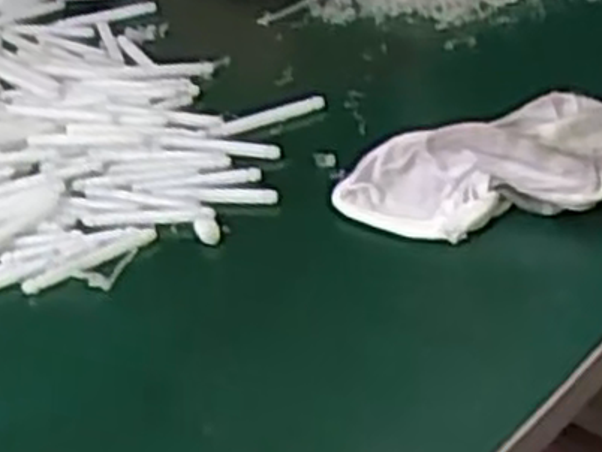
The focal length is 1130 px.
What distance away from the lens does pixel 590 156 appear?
459 mm

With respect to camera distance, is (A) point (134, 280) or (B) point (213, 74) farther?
(B) point (213, 74)

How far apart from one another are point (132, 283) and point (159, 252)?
0.071 ft

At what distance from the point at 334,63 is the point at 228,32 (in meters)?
0.08

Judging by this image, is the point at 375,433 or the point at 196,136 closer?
the point at 375,433

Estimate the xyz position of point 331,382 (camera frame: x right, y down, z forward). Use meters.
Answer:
(0.011, 0.057, 0.415)

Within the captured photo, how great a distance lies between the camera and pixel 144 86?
58.8 cm

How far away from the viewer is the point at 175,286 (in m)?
0.48

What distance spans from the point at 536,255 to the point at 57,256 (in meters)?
0.20

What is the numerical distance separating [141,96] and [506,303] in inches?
9.33

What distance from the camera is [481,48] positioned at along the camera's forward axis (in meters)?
0.59

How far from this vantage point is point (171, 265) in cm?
49.0

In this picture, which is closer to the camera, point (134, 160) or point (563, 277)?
point (563, 277)

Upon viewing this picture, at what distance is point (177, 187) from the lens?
51.9 cm

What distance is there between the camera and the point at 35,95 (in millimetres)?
595

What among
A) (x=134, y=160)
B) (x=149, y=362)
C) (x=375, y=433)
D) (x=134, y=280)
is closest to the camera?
(x=375, y=433)

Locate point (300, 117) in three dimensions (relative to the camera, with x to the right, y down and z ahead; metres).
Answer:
(0.000, -0.053, 0.559)

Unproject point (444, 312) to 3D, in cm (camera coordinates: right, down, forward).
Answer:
(5.6, 3.3, 43.5)

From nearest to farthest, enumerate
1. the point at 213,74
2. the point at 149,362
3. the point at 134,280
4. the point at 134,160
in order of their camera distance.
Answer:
the point at 149,362, the point at 134,280, the point at 134,160, the point at 213,74

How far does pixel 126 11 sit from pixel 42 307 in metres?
0.26

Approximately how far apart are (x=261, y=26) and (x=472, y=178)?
211mm

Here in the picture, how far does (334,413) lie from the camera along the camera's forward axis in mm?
400

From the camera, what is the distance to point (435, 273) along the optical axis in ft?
1.48
